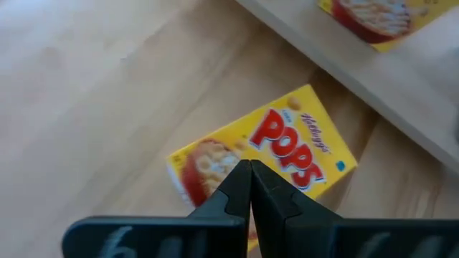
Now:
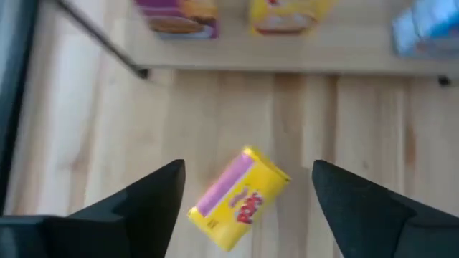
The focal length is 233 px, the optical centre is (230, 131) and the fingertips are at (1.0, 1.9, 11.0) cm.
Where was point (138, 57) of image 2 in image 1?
out of view
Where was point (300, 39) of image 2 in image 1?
[368, 49]
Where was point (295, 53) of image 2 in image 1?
[357, 60]
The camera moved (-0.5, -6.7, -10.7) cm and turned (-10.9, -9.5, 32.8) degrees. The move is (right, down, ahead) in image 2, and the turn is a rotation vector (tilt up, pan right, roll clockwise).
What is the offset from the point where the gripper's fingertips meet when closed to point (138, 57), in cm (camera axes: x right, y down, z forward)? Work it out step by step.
Match in image 1: out of view, so can't triangulate
Depth by eye ≈ 27.1 cm
Right of the camera = (x - centre x) * depth / focal length = (138 - 230) * 27.1 / 233 = -10.7 cm
Down from the camera = (y - centre y) * depth / focal length = (57 - 131) * 27.1 / 233 = -8.6 cm
Offset = (right, down, depth) - fingertips = (-10.7, -8.6, 27.1) - (1.0, 1.9, 11.0) = (-11.7, -10.5, 16.1) cm
Would the fingertips close on that exact spot? no
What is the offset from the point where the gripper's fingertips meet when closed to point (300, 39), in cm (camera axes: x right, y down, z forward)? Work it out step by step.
Match in image 1: (368, 49)
Lens distortion: small
Without the rotation = (368, 49) rotated by (10.9, 9.5, -32.8) degrees = (346, -109)
Shift in y = -109 - 39 = -148 px
Pixels from centre = -109 - 131 = -240 px
Depth = (focal length * move down - pixels from centre * move ahead) / shift = (233 * (-6.7) - (-240) * (-10.7)) / (-148) = (-1561.1 - 2568) / (-148) = -4129.1 / (-148) = 27.9 cm
Right of the camera = (x - centre x) * depth / focal length = (300 - 230) * 27.9 / 233 = 8.4 cm
Down from the camera = (y - centre y) * depth / focal length = (39 - 131) * 27.9 / 233 = -11.0 cm
Offset = (right, down, depth) - fingertips = (8.4, -11.0, 27.9) - (1.0, 1.9, 11.0) = (7.4, -12.9, 16.9) cm
Would the fingertips close on that exact spot? no
